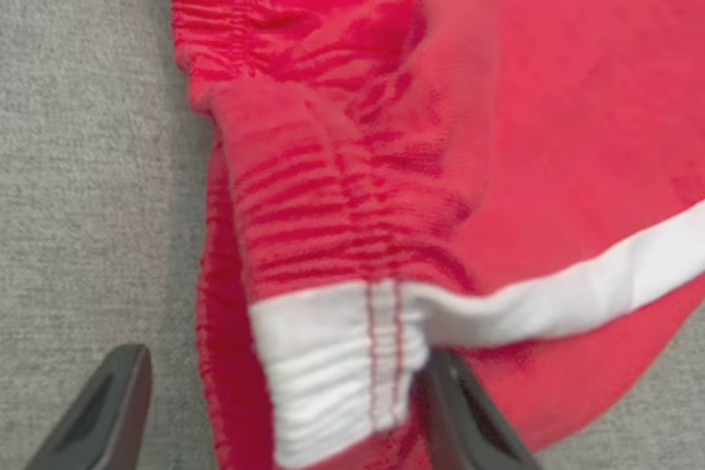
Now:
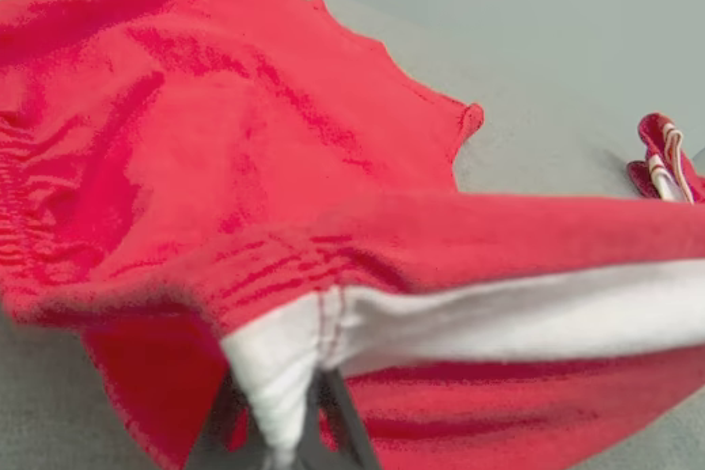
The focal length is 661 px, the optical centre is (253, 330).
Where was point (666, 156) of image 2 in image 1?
out of view
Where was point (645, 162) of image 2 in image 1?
out of view
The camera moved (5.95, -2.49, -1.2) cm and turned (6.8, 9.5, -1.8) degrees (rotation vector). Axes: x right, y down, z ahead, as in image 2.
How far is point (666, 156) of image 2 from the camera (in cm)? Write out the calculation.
Same point in image 1: out of view, so can't triangulate
Estimated depth ≈ 47.7 cm
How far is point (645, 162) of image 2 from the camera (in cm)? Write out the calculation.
Same point in image 1: out of view, so can't triangulate
Estimated depth ≈ 49.4 cm
